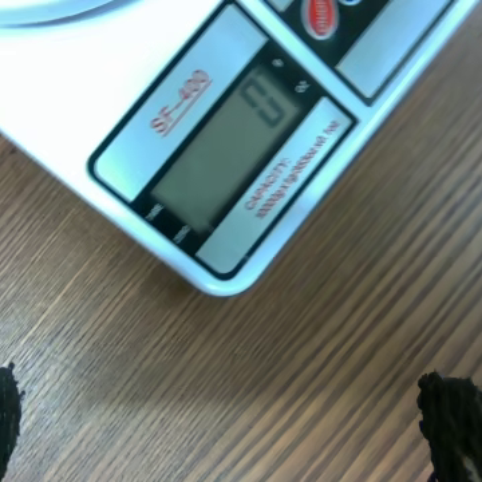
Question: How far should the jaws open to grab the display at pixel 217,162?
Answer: 19 millimeters

